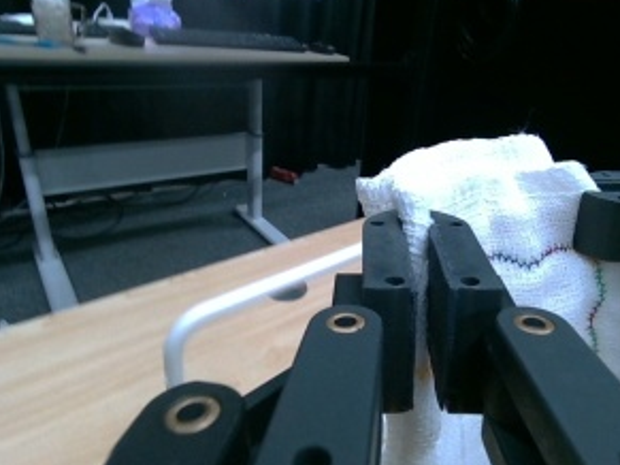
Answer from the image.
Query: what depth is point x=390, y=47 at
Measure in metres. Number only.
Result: 1.4
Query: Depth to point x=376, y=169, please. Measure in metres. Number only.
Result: 1.6
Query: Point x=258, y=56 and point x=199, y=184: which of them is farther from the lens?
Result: point x=199, y=184
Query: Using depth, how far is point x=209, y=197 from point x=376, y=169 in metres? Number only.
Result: 0.9
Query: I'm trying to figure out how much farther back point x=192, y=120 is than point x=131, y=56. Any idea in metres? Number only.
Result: 1.0
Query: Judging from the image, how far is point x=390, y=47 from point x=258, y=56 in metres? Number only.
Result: 0.5
